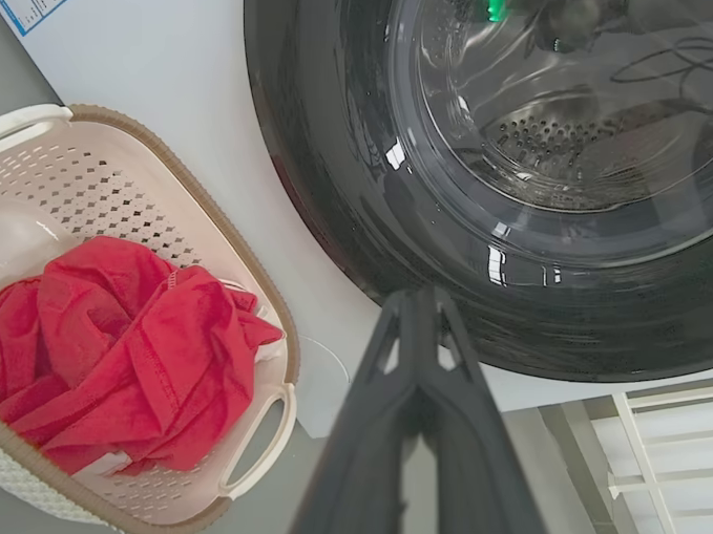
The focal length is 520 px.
Point (2, 313) has a depth from the camera of 39 centimeters.
Point (15, 411) has a depth from the camera of 37 centimeters.
Point (711, 49) has a depth from the camera of 28 centimeters.
Point (39, 212) has a depth from the camera of 45 centimeters.
Point (97, 404) has a depth from the camera of 37 centimeters.
Point (532, 221) has a depth from the camera of 39 centimeters.
By my estimate, point (571, 336) is 39 centimeters from the camera.
